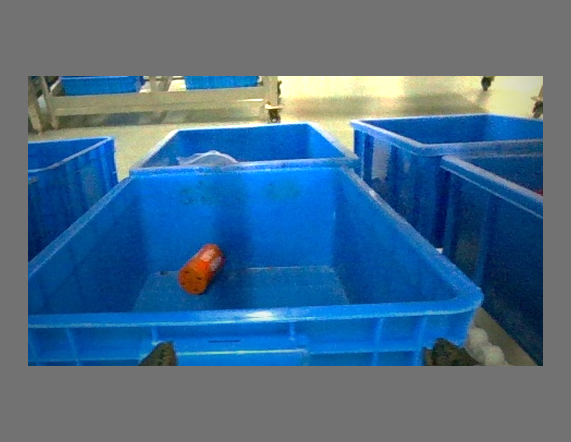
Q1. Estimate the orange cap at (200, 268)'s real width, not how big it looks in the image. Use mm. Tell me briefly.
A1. The real width of the orange cap at (200, 268) is roughly 43 mm.

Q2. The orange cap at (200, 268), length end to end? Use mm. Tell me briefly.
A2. Taking its longest dimension, the orange cap at (200, 268) measures about 82 mm.

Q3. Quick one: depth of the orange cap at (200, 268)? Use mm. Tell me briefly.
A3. Looking through the camera, the orange cap at (200, 268) is about 603 mm away.

